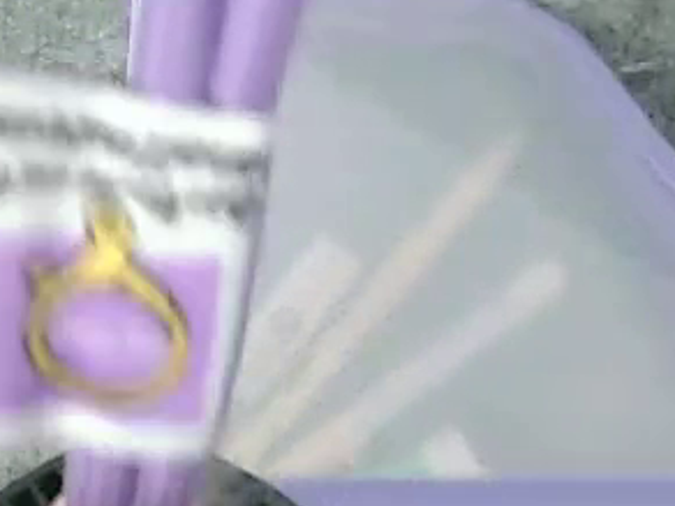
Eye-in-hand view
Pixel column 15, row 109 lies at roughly 7.7 centimetres from the camera.
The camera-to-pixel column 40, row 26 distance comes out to 36.0 centimetres.
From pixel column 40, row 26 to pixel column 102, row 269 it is 30.1 centimetres.
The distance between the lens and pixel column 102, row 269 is 8.3 centimetres.
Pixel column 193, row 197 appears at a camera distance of 8.6 centimetres.
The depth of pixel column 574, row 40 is 32.5 centimetres.
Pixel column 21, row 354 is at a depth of 8.2 centimetres.
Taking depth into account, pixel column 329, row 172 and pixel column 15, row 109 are 24.1 centimetres apart.
